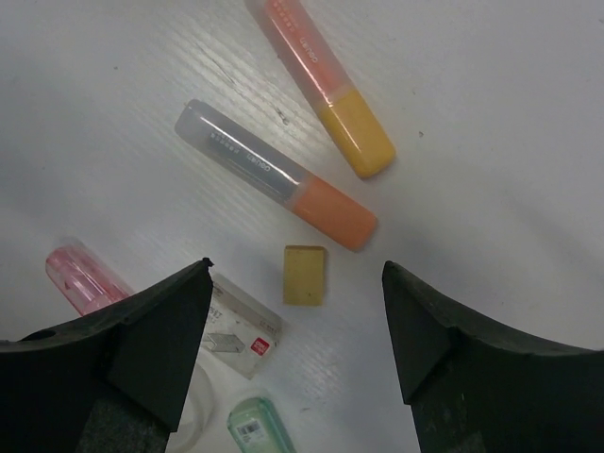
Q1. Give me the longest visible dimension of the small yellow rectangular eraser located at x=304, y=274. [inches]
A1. 1.3

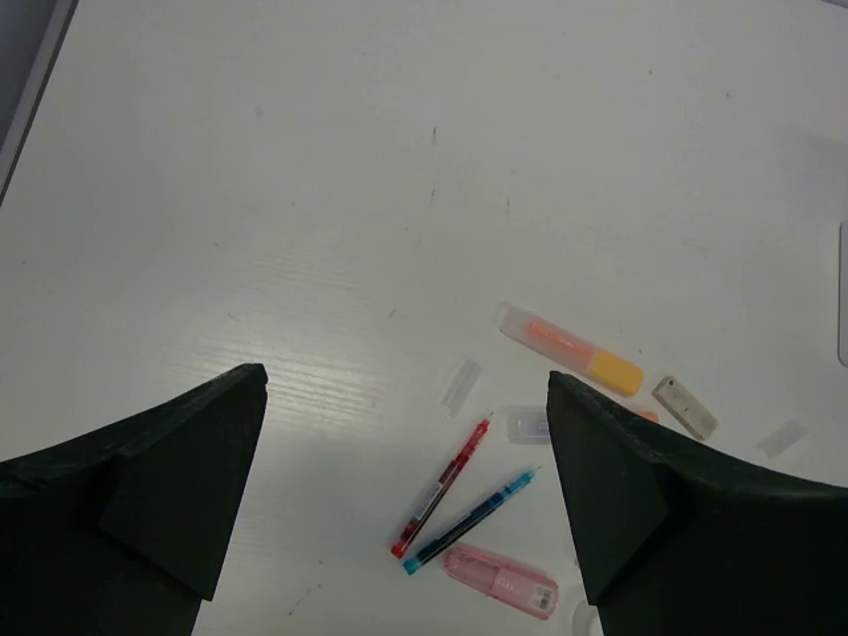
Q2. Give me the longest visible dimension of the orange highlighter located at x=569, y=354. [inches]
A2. 4.7

